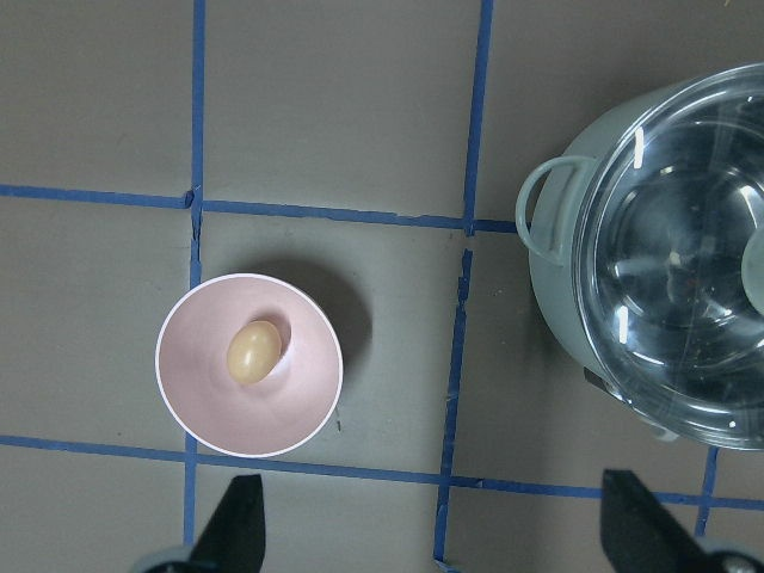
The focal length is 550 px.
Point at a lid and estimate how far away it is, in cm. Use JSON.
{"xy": [670, 245], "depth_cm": 44.3}
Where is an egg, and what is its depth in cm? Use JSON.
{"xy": [253, 357], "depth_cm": 47.3}
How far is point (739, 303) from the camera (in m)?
0.443
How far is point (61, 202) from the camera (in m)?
0.493
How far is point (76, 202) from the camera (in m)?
0.493
